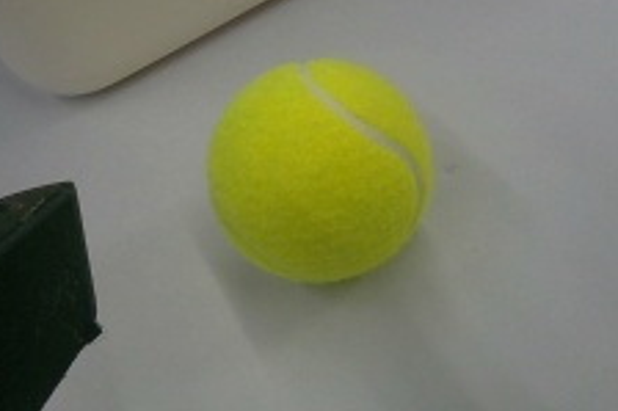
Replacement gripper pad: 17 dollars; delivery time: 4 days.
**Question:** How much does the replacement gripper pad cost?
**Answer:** The replacement gripper pad costs 17 dollars.

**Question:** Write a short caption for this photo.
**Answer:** A tennis ball on a plain pale surface.

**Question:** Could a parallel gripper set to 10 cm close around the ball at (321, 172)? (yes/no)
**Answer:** yes

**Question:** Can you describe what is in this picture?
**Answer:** A bright yellow-green tennis ball rests on a pale surface, with part of a cream-coloured object at the top left and a dark piece at the left edge.

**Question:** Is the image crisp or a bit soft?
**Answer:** The image is a bit soft and lacks fine detail.

